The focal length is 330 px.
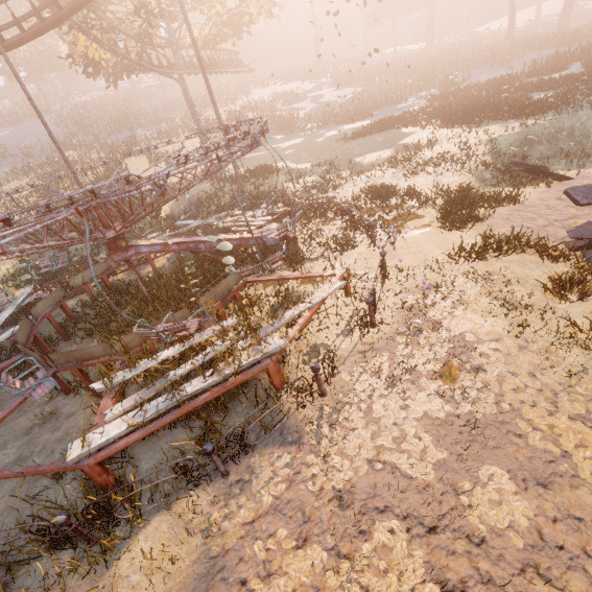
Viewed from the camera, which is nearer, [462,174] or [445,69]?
[462,174]

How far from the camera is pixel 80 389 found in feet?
27.0

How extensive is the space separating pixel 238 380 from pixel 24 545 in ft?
13.3

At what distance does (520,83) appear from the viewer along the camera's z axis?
23.0 m

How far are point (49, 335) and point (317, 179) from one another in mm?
13811

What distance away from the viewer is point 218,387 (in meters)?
5.58

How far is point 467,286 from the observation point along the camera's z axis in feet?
23.8

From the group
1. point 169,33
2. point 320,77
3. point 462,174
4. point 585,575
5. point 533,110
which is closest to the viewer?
point 585,575

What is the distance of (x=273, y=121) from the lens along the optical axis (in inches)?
1409

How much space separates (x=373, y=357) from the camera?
20.2 ft

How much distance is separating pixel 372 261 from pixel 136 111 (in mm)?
53776

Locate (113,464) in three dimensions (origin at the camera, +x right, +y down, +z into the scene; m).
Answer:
(-3.15, 2.90, 5.62)

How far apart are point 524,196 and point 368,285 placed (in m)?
6.69

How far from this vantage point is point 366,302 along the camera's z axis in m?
6.70

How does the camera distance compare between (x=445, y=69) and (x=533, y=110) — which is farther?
(x=445, y=69)

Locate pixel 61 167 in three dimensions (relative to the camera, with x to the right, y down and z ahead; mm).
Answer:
(-22531, -12278, 32418)

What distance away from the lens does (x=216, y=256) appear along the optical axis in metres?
10.8

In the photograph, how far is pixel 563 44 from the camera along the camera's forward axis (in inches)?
1542

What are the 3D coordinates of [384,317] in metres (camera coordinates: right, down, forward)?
(1.90, 0.48, 7.13)

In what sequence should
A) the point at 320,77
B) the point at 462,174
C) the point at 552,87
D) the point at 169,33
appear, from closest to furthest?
the point at 462,174 < the point at 552,87 < the point at 169,33 < the point at 320,77

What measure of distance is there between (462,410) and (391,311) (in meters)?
2.79

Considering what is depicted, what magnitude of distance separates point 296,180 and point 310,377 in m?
14.5

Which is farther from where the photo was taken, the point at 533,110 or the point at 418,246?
the point at 533,110
